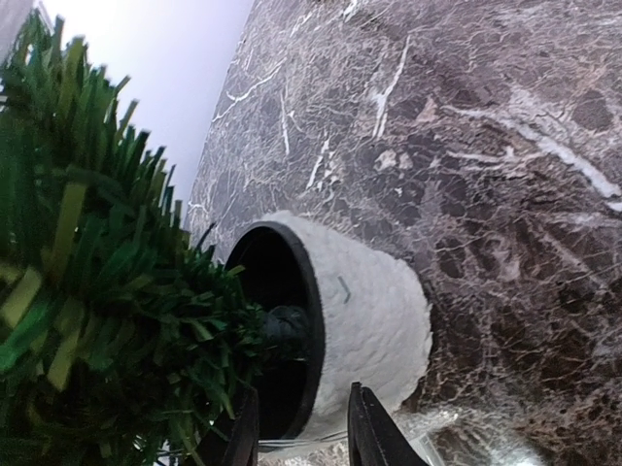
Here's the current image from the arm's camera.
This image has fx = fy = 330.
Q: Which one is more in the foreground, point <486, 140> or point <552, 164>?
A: point <552, 164>
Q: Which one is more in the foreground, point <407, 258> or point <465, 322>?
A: point <465, 322>
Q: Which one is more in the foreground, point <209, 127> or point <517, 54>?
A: point <517, 54>
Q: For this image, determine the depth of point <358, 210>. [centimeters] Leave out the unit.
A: 19.2
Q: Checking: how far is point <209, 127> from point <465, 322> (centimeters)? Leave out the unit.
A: 62.2
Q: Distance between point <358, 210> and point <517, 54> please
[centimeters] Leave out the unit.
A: 12.1
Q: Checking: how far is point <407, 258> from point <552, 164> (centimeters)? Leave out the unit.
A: 8.0
